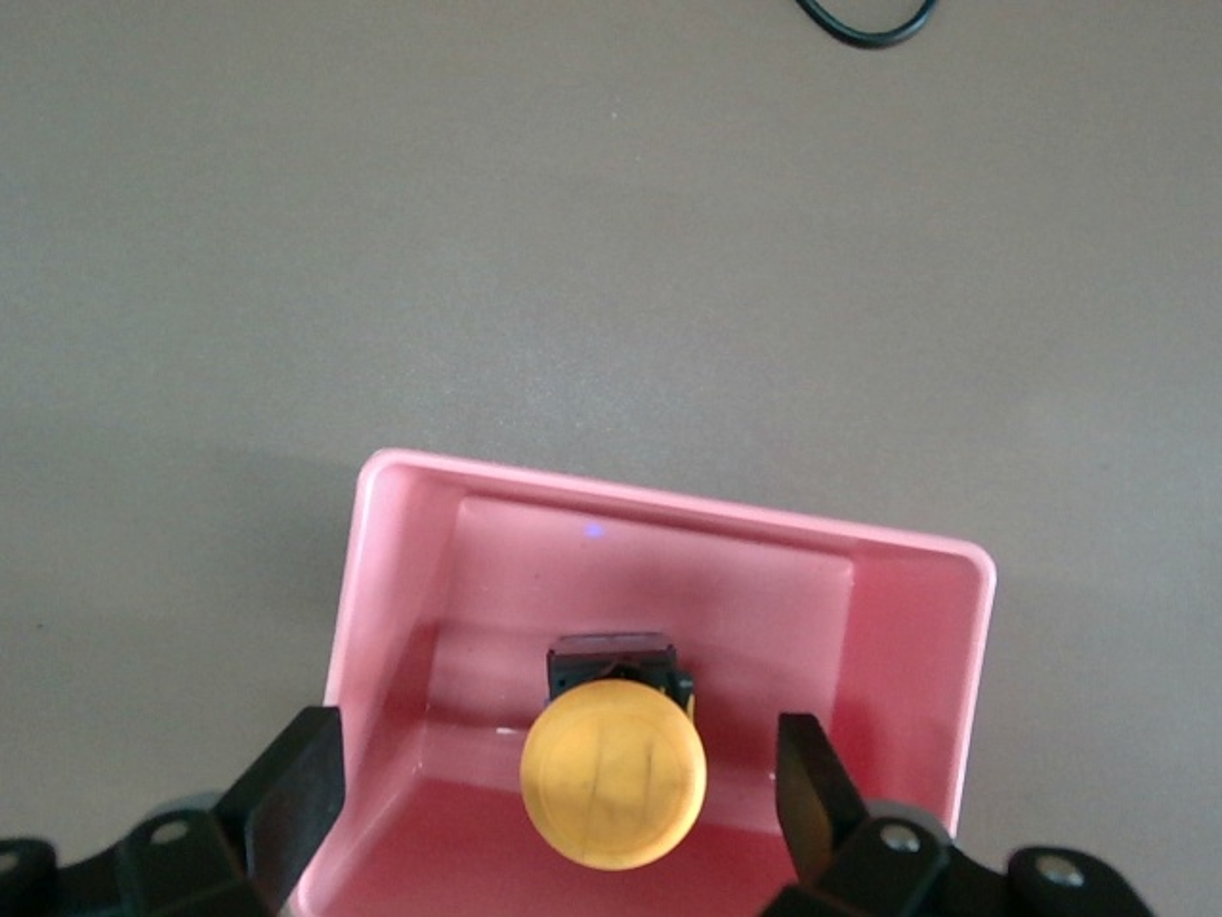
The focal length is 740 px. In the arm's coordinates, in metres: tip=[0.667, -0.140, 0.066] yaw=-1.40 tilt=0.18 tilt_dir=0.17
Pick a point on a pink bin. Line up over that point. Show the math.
Pink bin: at (846, 621)
Where the gripper would land: (567, 730)
Gap right in the image ≈ 0.085 m
Gap up in the image ≈ 0.013 m
Image right, in the arm's axes = (cos(yaw), sin(yaw)) = (cos(-1.40), sin(-1.40)) = (0.170, -0.985)
Image up, in the arm's axes = (-sin(yaw), cos(yaw)) = (0.985, 0.170)
Move = gap right * image right + gap up * image up = 0.085 * (0.170, -0.985) + 0.013 * (0.985, 0.170) = (0.027, -0.082) m
New position = tip + move = (0.667, -0.140) + (0.027, -0.082) = (0.694, -0.222) m
Distance to move = sqrt(0.027^2 + (-0.082)^2) = 0.086 m
Lined up before the move (within 0.02 m)? 0.086 >= 0.02, so no
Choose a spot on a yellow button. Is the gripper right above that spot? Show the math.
Yellow button: at (613, 755)
Where the gripper would land: (567, 730)
Gap right in the image ≈ 0.011 m
Gap up in the image ≈ -0.001 m
Image right, in the arm's axes = (cos(yaw), sin(yaw)) = (cos(-1.40), sin(-1.40)) = (0.170, -0.985)
Image up, in the arm's axes = (-sin(yaw), cos(yaw)) = (0.985, 0.170)
Move = gap right * image right + gap up * image up = 0.011 * (0.170, -0.985) + (-0.001) * (0.985, 0.170) = (0.001, -0.011) m
New position = tip + move = (0.667, -0.140) + (0.001, -0.011) = (0.668, -0.151) m
Distance to move = sqrt(0.001^2 + (-0.011)^2) = 0.011 m
Lined up (within 0.02 m)? 0.011 < 0.02, so yes
